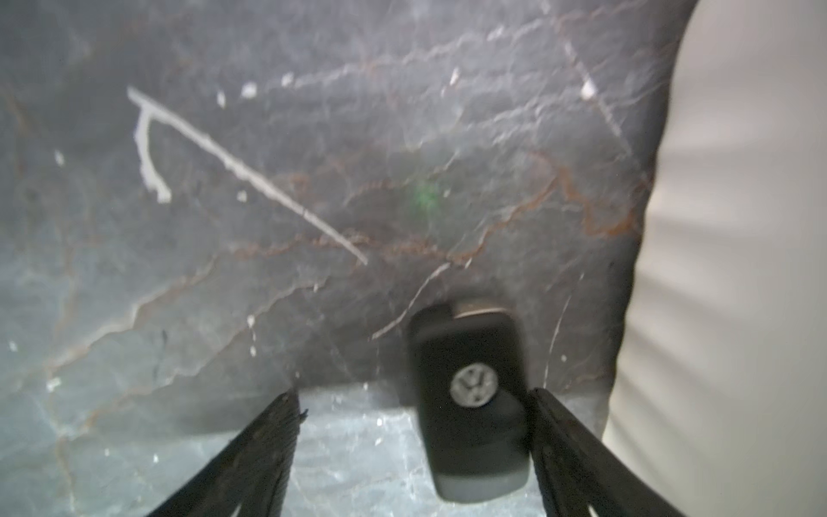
Laterally, the black car key @ (470, 402) lies away from the gripper tips by 1.6 cm to the right.
To bring the jaws onto the black car key @ (470, 402) vertically in the wrist view, the gripper should travel 1.3 cm up.
From the lens, the black car key @ (470, 402) is about 8.3 cm away.
